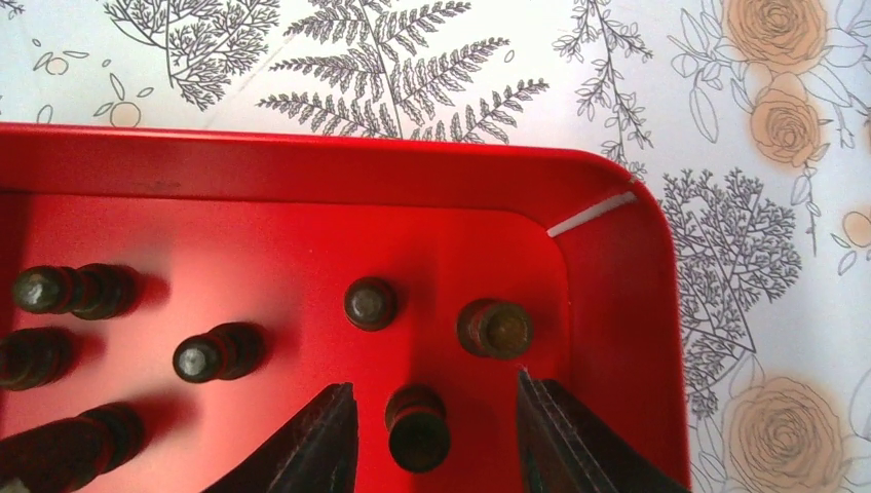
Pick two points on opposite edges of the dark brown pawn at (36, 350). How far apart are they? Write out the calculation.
True size ~ 1.5 cm
Edge pixels: (36, 329), (36, 386)
Apparent size = 386 - 329 = 57 px
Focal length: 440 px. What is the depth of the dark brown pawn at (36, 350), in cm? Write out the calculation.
Depth = focal length * true size / apparent size = 440 * 1.5 / 57 = 11.6 cm
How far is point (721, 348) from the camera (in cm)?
14.1
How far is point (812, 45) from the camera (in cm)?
16.0
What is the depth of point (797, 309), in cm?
14.5
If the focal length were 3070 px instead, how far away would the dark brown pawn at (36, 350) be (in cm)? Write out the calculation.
Depth = focal length * true size / apparent size = 3070 * 1.5 / 57 = 80.8 cm
